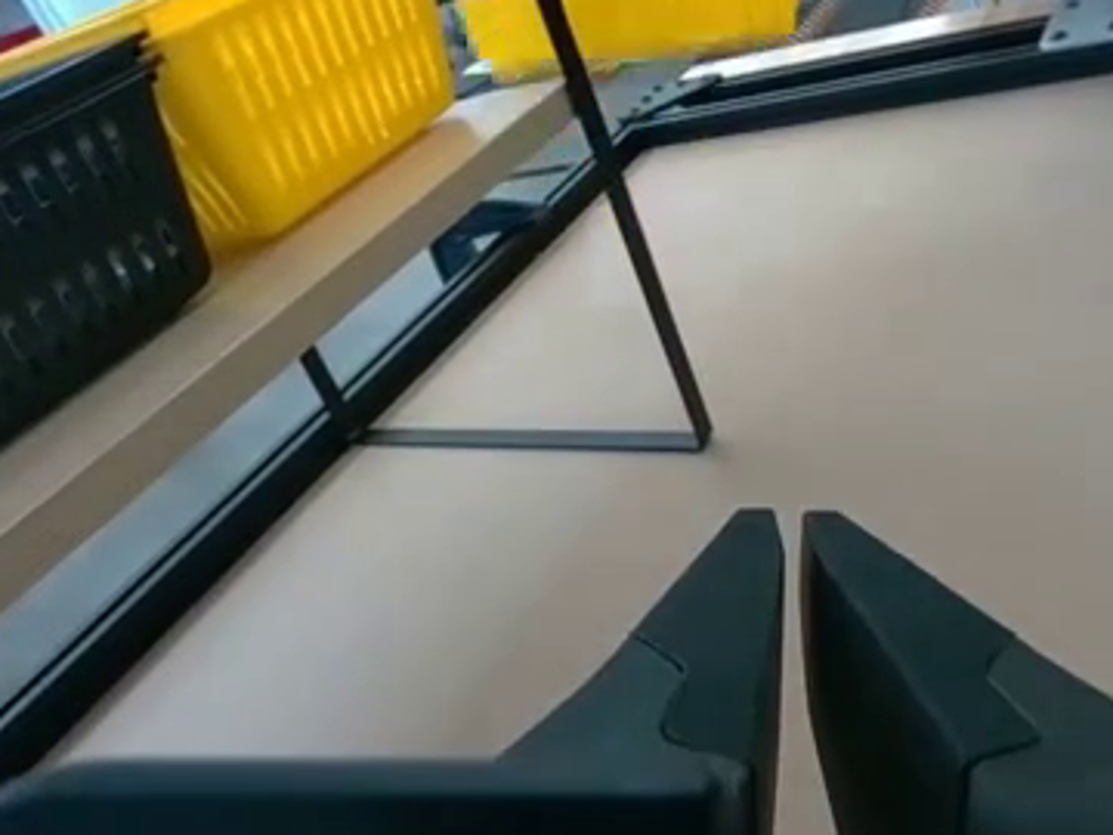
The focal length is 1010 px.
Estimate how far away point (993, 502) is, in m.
0.323
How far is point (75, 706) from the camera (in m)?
0.395
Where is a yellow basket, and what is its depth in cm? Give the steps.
Position in the image: (295, 38)
Edges: (138, 1), (239, 244)
Size in pixels = √((239 - 138)² + (244 - 1)²) = 263 px
Physical size ≈ 6.7 cm
Distance = focal length × physical size / size in pixels = 1010 × 6.7 / 263 = 25.7 cm
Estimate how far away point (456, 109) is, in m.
0.348
